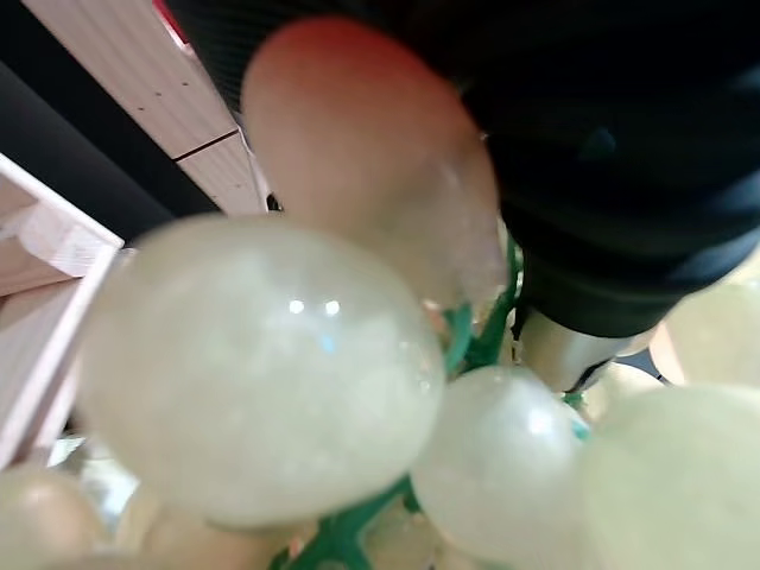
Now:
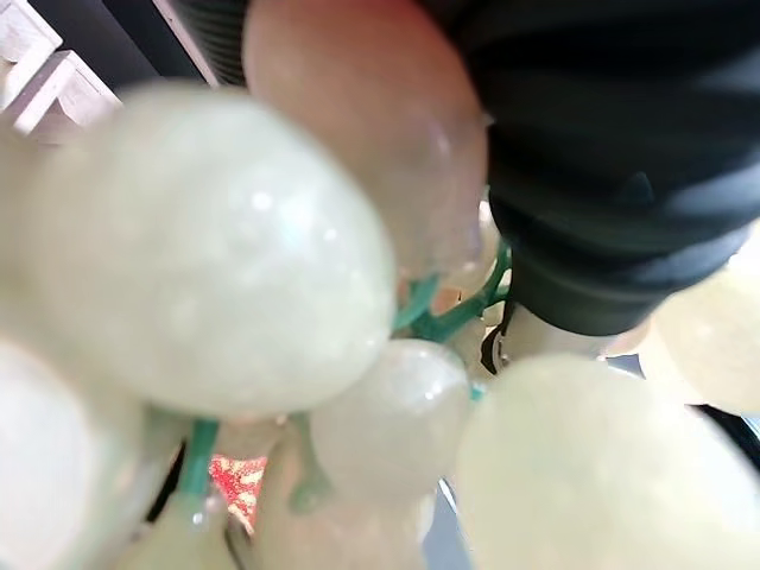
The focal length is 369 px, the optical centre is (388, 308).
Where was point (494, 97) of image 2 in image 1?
on the gripper
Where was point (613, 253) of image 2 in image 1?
on the gripper
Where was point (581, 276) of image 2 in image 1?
on the gripper
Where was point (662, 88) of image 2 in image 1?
on the gripper
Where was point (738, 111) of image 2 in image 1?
on the gripper
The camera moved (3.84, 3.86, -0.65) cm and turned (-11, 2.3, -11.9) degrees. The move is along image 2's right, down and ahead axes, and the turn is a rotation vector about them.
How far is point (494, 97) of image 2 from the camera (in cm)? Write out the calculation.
Match in image 1: it moves with the camera, so can't triangulate
Depth ≈ 5.5 cm
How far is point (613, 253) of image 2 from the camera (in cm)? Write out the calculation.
Match in image 1: it moves with the camera, so can't triangulate
Depth ≈ 6.2 cm
